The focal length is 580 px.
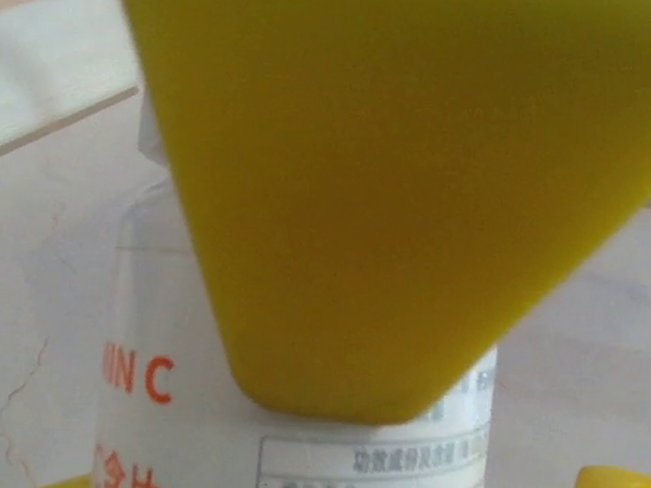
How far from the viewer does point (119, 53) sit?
27.57 inches

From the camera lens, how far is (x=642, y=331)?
40.7 centimetres

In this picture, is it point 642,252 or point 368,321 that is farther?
point 642,252

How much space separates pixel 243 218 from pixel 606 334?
0.425 metres

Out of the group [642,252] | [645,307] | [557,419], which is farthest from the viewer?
[642,252]

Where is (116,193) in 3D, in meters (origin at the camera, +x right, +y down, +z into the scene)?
(-0.181, -0.043, 0.512)

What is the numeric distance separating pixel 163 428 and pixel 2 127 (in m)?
0.612

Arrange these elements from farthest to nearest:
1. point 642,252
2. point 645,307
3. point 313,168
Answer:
point 642,252, point 645,307, point 313,168

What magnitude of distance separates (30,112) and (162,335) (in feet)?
2.070

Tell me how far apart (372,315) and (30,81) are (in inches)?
25.41

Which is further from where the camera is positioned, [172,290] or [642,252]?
[642,252]

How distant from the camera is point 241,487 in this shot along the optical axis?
1.84 inches

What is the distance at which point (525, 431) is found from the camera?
0.322 metres

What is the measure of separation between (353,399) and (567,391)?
0.351 m

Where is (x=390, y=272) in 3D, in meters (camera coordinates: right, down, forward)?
(0.004, 0.002, 0.035)

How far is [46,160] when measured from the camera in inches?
21.72

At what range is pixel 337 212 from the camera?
33 mm

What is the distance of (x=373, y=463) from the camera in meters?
0.046

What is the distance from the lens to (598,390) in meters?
0.354

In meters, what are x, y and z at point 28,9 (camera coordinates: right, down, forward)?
(-0.281, -0.221, 0.569)

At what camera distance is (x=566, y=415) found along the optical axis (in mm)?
334

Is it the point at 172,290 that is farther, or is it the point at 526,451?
the point at 526,451

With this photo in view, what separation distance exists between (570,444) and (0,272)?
0.390 m
